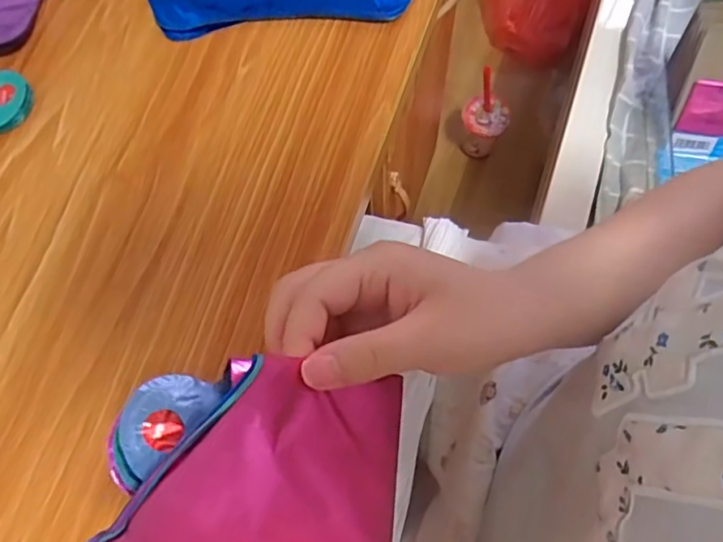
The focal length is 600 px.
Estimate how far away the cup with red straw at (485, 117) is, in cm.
113.1
